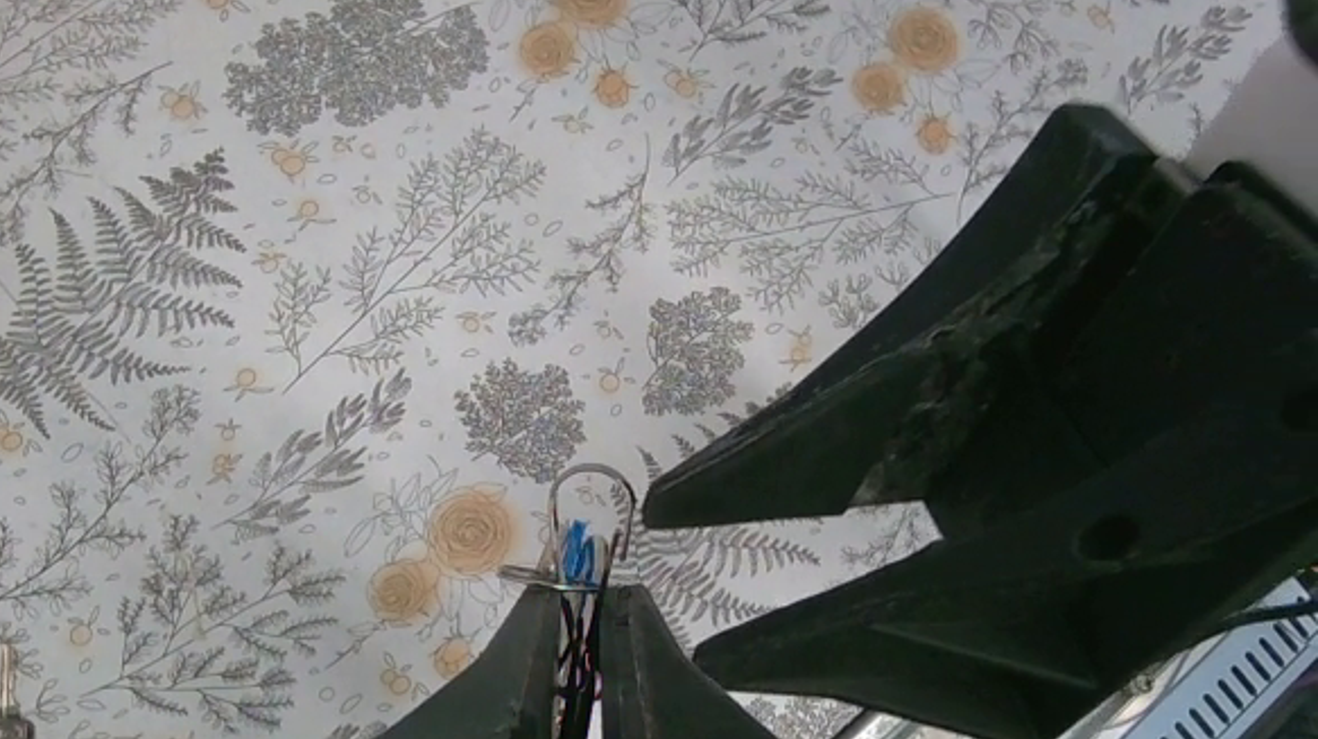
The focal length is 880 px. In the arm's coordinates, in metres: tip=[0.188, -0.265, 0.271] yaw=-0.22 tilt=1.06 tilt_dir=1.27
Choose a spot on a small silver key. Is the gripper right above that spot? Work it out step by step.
Small silver key: at (3, 731)
Going straight down, the gripper lands at: (511, 632)
Error right in the image ≈ -0.216 m
Error up in the image ≈ -0.043 m
Image right, in the arm's axes = (cos(yaw), sin(yaw)) = (cos(-0.22), sin(-0.22)) = (0.976, -0.218)
Image up, in the arm's axes = (-sin(yaw), cos(yaw)) = (0.218, 0.976)
Move = error right × image right + error up × image up = -0.216 × (0.976, -0.218) + (-0.043) × (0.218, 0.976) = (-0.220, 0.005) m
Goal = tip + move = (0.188, -0.265) + (-0.220, 0.005) = (-0.032, -0.260) m
Length of the move = √((-0.220)² + 0.005²) = 0.220 m
Lined up (within 0.02 m)? 0.220 ≥ 0.02, so no
